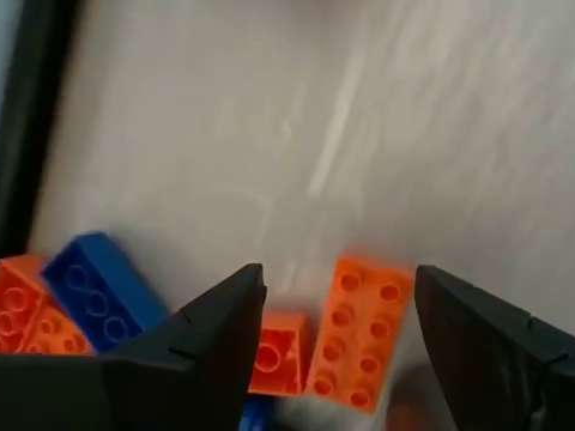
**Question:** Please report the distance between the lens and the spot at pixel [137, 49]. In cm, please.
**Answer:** around 19.6 cm

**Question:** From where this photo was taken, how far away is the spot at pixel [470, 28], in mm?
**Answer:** around 157 mm

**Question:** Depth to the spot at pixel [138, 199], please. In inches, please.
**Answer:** around 8.0 in

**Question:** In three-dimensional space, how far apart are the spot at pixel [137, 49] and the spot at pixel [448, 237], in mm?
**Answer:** around 175 mm

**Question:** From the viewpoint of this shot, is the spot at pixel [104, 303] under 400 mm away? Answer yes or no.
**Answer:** yes

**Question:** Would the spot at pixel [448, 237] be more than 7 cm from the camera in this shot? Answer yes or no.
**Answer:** yes

